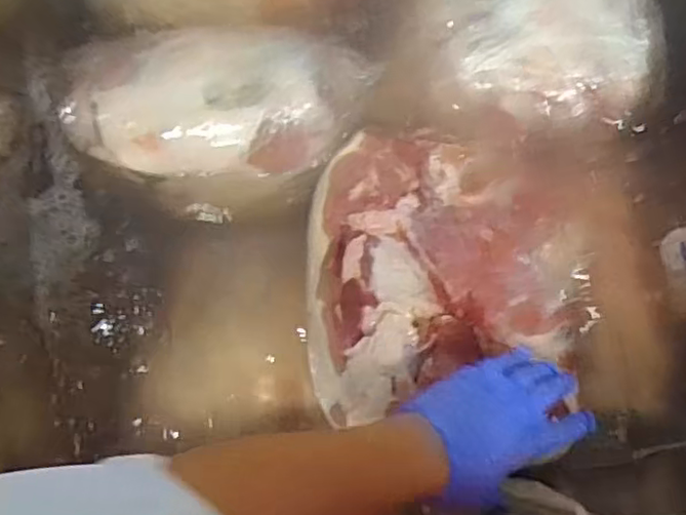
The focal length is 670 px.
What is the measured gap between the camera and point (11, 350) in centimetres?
67.0

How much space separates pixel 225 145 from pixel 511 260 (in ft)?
1.009

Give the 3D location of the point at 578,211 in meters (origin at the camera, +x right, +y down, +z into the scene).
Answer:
(0.244, -0.047, 0.689)

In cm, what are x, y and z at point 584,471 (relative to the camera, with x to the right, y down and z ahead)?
(24.7, 21.8, 67.9)

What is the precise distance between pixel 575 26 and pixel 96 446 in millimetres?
650

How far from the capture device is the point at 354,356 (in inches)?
23.14

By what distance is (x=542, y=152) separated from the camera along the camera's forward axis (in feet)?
2.242

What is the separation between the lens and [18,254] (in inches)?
29.63

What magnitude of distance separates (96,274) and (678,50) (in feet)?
2.100

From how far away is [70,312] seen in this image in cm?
68.3

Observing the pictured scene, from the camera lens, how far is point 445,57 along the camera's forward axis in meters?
0.695

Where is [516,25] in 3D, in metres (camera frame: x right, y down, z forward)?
(0.177, -0.237, 0.678)

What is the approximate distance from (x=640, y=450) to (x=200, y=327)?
47.7 cm

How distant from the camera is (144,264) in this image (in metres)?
0.697

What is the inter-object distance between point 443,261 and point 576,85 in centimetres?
22.4

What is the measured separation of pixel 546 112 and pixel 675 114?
0.132 meters

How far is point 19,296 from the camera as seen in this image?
75.3 cm

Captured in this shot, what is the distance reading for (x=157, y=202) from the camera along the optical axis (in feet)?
2.322

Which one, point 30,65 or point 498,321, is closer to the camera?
point 498,321
